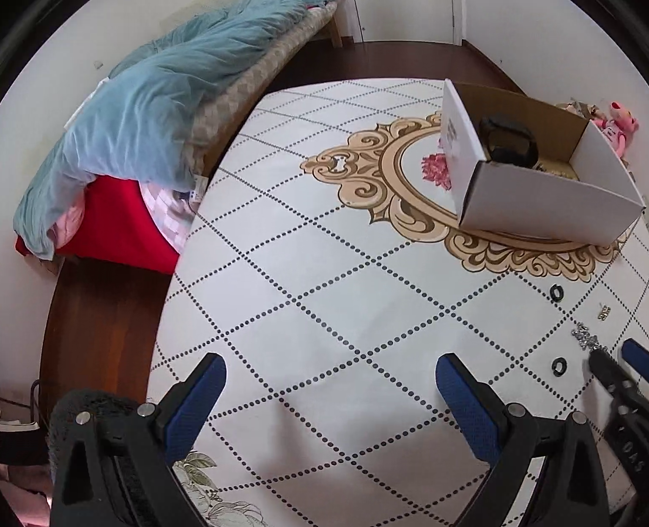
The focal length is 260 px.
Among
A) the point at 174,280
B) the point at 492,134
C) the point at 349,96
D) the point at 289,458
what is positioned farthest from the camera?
the point at 349,96

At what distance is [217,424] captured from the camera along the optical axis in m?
0.152

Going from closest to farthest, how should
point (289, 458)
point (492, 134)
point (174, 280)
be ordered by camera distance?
point (289, 458) → point (492, 134) → point (174, 280)

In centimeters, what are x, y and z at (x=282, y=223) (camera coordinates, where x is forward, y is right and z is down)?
(22.0, -3.6, -3.5)

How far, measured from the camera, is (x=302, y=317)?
7.01 inches

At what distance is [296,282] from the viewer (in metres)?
0.192

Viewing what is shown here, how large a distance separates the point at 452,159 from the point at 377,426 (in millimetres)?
209

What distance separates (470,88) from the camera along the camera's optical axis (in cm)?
17.0

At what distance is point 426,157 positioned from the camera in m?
0.225

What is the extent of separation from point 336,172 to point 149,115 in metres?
0.290

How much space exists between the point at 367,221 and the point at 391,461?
0.175 metres

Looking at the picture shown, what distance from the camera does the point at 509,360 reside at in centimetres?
13.2

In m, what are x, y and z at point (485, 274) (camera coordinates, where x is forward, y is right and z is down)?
(0.163, 0.117, 0.006)

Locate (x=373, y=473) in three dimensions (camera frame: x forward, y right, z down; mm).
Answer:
(120, 30, 129)

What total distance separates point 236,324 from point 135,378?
2.787ft

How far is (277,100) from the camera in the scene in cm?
34.2

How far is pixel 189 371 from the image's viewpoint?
0.175 metres

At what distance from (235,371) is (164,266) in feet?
1.545

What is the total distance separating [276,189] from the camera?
24.2cm

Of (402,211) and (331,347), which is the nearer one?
(331,347)

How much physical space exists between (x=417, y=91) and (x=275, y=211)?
269 mm

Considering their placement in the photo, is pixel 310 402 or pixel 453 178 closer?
pixel 310 402

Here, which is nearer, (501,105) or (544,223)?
(544,223)
